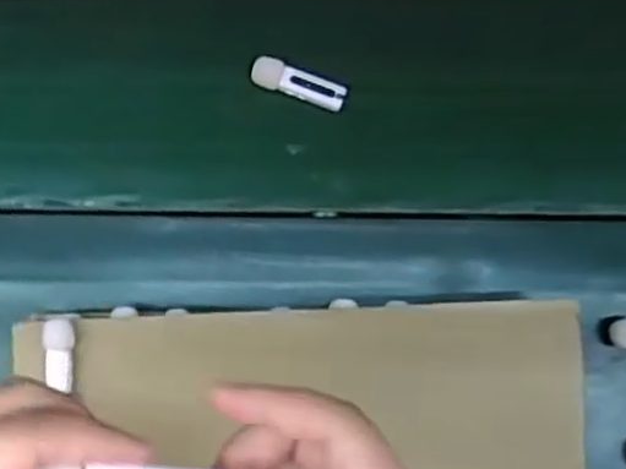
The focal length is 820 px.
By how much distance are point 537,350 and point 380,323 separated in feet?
0.305

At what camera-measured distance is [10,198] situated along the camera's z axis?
57.1 centimetres

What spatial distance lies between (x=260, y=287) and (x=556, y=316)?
18.9cm

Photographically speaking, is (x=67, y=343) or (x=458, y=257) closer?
(x=67, y=343)

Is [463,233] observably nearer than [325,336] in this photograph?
No

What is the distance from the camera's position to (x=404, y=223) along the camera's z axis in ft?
1.952

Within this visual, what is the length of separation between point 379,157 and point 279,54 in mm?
98

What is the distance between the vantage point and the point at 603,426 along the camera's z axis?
0.582 metres

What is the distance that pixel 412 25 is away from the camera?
57.9 cm

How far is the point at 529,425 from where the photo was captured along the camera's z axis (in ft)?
1.732

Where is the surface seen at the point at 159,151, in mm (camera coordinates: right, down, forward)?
(-111, -60, 591)

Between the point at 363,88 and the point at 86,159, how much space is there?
7.85 inches

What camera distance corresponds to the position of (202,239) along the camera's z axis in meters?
0.587

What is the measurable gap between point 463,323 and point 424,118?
0.144 meters

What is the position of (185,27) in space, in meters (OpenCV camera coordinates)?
(-0.091, -0.144, 0.585)

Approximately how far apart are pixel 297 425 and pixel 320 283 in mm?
319

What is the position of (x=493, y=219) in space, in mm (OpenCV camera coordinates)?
(118, -8, 605)

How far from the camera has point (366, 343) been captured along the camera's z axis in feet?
1.768

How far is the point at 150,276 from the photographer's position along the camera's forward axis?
583 millimetres

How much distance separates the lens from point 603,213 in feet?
2.040
